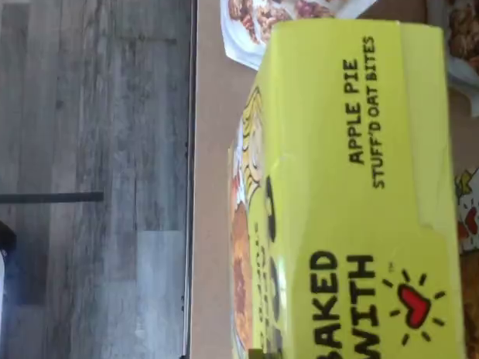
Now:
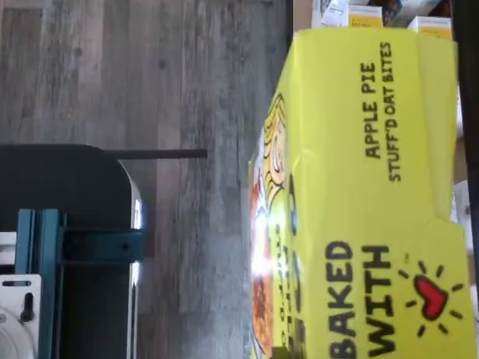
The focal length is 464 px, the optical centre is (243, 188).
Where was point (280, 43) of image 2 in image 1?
[182, 82]
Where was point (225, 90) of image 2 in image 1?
[124, 131]
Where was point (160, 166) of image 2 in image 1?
[54, 210]
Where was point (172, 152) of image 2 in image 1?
[67, 195]
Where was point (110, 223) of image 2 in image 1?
out of view
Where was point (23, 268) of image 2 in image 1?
out of view
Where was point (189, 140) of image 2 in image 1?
[84, 182]
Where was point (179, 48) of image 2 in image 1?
[77, 87]
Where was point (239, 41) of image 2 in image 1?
[140, 80]
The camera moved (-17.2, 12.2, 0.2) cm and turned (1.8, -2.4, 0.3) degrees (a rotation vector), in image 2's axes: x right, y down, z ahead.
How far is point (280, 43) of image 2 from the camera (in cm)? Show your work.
Same point in image 1: (182, 82)
Lens distortion: small
Corrected for the turn = (182, 82) rotated by (-1.8, 2.4, -0.3) degrees = (202, 98)
Shift in x = 202 - 280 = -78 px
Pixels from centre = 202 - 243 = -41 px
Depth = (focal length * move right - pixels from centre * move ahead) / shift = (464 * (-17.2) - (-41) * 0.2) / (-78) = (-7980.8 - (-8.2)) / (-78) = -7972.6 / (-78) = 102.2 cm
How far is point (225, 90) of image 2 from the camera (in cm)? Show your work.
Same point in image 1: (124, 131)
Lens distortion: small
Corrected for the turn = (124, 131) rotated by (-1.8, 2.4, -0.3) degrees = (145, 147)
Shift in x = 145 - 225 = -80 px
Pixels from centre = 145 - 243 = -98 px
Depth = (focal length * move right - pixels from centre * move ahead) / shift = (464 * (-17.2) - (-98) * 0.2) / (-80) = (-7980.8 - (-19.6)) / (-80) = -7961.2 / (-80) = 99.5 cm
